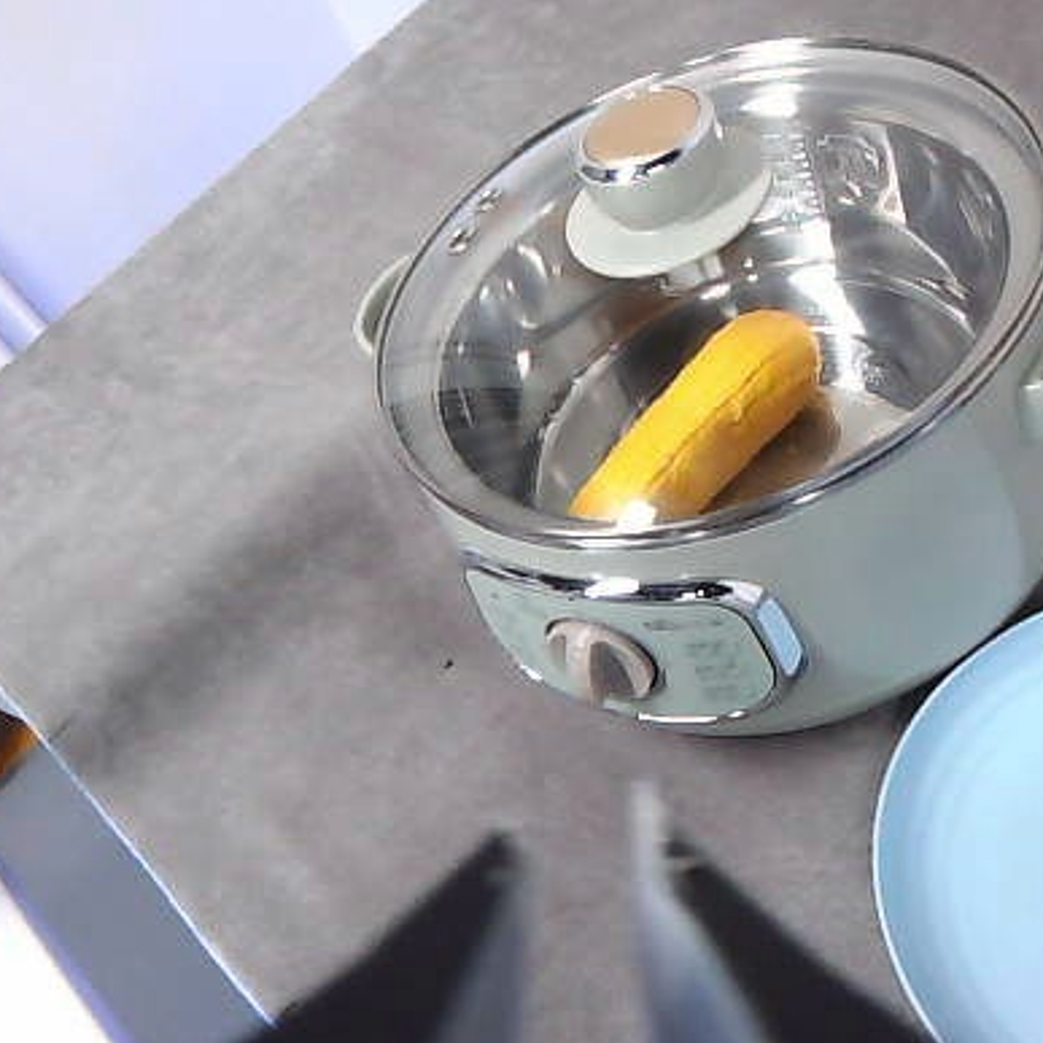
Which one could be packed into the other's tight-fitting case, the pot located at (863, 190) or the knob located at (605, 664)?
The knob.
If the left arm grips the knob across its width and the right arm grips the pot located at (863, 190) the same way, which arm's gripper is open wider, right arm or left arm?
Right arm.
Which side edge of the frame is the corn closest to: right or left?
Right.
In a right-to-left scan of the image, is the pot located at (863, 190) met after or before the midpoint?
Before.
